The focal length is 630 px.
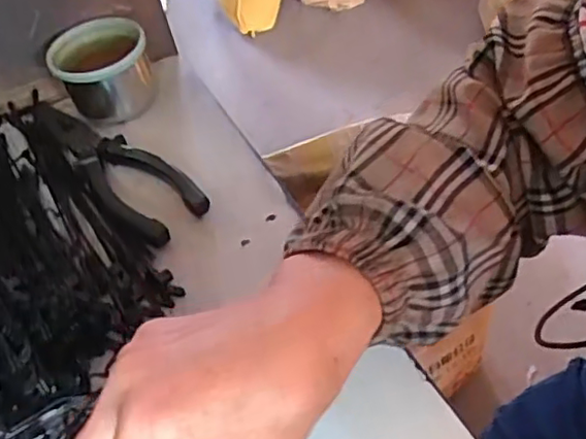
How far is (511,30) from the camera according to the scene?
332 mm

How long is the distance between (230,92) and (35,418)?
5.535 ft

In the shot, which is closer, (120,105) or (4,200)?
(4,200)

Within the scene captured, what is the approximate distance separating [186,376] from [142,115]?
28.6 centimetres

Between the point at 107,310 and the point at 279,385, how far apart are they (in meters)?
0.156

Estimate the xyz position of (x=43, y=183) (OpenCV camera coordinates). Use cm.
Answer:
(-17.2, -2.5, 45.0)

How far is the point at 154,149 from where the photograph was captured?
1.479 ft

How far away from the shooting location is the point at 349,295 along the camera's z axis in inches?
10.24

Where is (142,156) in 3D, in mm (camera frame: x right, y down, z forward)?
(-103, -44, 445)

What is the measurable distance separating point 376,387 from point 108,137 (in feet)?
0.880

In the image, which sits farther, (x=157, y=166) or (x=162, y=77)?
(x=162, y=77)

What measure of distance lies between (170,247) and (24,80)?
207mm

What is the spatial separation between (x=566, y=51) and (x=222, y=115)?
269mm

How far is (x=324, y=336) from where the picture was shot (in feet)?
0.817

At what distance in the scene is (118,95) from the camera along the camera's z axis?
0.471m

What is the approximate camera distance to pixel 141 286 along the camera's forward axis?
37.5 centimetres

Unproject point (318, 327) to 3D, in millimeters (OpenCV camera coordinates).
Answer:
(10, 43, 251)

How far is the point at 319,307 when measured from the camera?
25.8 cm

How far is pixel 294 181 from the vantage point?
84.9 cm

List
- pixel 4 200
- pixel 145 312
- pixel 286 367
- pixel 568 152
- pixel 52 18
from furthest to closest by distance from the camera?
pixel 52 18, pixel 4 200, pixel 145 312, pixel 568 152, pixel 286 367

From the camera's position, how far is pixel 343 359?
0.249 m

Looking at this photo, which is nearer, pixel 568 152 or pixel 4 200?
pixel 568 152

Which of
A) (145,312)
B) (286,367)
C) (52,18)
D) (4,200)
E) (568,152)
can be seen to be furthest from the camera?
(52,18)
